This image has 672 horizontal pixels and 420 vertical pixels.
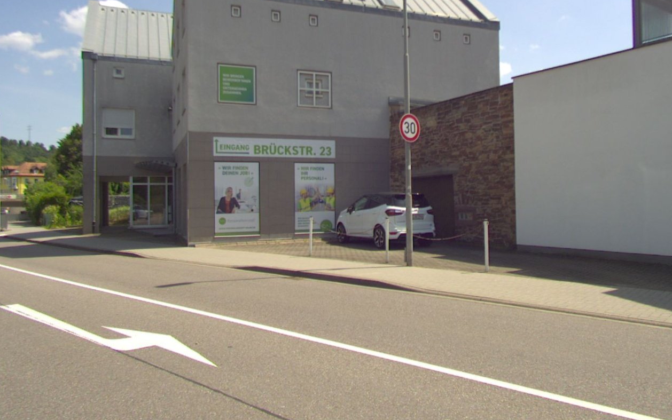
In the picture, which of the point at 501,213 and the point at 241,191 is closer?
the point at 501,213

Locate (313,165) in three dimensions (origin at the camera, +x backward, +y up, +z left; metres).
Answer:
(-19.04, 1.55, 0.79)

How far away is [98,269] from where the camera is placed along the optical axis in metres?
13.1

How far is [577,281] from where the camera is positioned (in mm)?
9178

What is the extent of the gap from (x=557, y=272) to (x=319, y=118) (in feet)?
35.7

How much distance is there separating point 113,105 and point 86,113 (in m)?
1.24

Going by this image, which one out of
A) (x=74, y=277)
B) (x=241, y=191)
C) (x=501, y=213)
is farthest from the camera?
(x=241, y=191)

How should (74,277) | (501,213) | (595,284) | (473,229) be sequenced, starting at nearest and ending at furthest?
(595,284) → (74,277) → (501,213) → (473,229)

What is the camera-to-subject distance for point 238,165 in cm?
1803

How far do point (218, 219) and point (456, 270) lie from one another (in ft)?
31.0

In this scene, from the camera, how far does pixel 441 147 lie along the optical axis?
56.5 ft

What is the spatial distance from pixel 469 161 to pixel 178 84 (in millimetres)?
11887

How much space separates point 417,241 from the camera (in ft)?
50.6

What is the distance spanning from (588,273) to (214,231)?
11.7 meters

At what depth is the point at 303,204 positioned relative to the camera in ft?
61.7

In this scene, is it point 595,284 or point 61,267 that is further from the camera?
point 61,267

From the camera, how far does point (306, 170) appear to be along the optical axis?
1884 centimetres

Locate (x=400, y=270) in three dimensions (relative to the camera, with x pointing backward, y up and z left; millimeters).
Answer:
(-10925, -1208, -1319)

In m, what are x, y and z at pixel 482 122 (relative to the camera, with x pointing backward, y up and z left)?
(-15.55, 2.52, -4.33)

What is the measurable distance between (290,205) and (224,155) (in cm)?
278

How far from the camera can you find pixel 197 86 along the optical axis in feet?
57.6

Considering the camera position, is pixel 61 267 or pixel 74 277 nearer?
pixel 74 277

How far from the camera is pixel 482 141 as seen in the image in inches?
614
